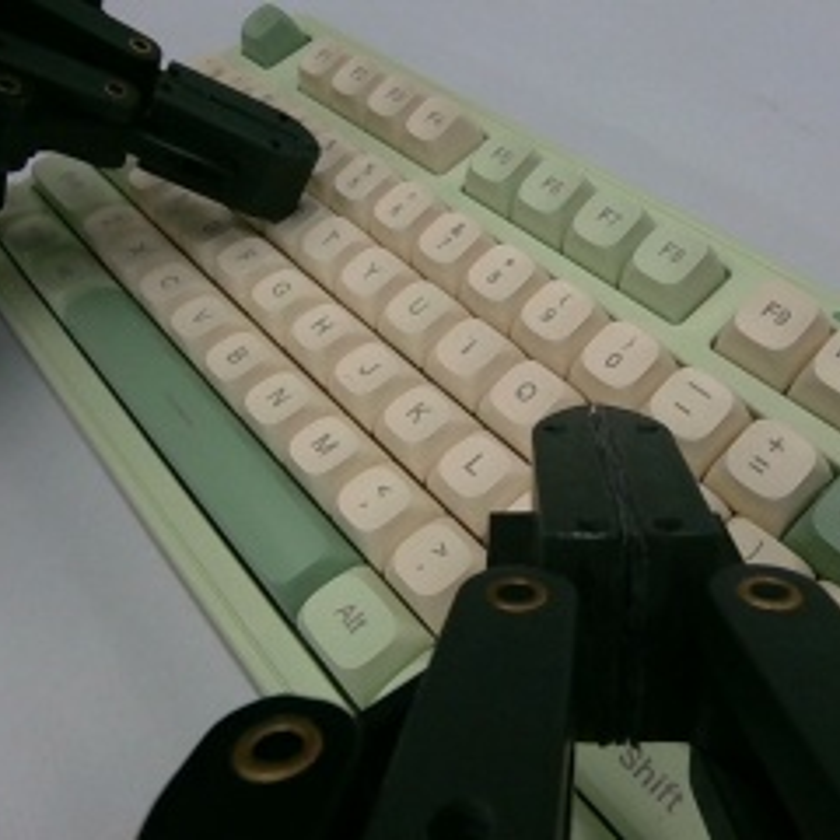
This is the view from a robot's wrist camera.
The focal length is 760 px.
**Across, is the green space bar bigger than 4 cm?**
No

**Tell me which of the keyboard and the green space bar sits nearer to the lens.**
green space bar

